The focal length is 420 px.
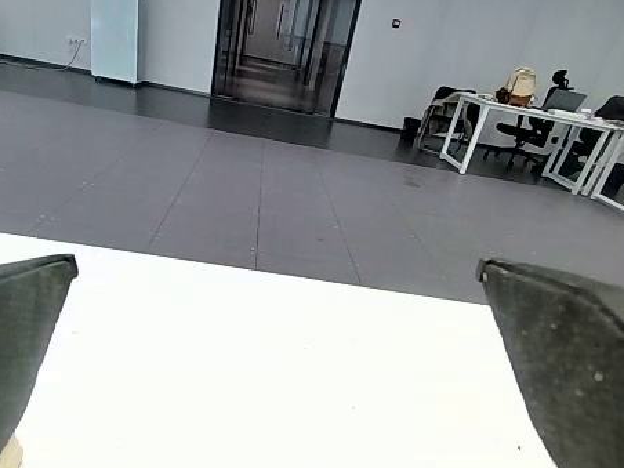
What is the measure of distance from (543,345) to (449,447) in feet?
0.778

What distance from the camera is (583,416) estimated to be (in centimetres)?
6.9

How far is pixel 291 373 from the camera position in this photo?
0.304 metres

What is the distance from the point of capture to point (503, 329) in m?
0.090

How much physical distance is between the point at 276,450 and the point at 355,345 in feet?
0.411

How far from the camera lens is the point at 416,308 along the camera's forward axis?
1.400 ft

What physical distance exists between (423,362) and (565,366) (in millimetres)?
295

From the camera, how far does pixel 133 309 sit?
32.5cm

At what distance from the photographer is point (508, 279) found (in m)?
0.087

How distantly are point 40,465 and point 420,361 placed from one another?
272 mm

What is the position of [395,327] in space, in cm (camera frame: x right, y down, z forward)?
(7.6, 8.6, 38.8)

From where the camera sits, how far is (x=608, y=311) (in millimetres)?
65

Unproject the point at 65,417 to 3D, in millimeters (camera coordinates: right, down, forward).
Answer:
(-141, 105, 229)

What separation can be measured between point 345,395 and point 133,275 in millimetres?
211

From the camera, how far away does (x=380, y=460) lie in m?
0.255

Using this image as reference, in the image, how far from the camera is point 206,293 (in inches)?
14.47

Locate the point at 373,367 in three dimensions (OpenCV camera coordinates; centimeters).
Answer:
(4.8, 10.5, 33.2)

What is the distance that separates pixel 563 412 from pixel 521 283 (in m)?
0.023
